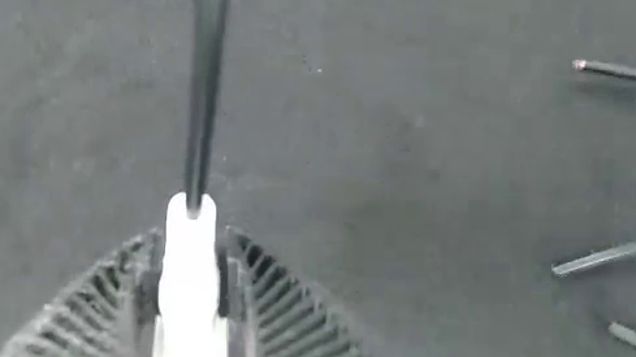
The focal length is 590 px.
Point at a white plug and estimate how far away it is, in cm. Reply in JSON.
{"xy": [191, 331], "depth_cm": 11.9}
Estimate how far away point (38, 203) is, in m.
0.216
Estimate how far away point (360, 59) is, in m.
0.223
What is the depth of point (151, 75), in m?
0.223
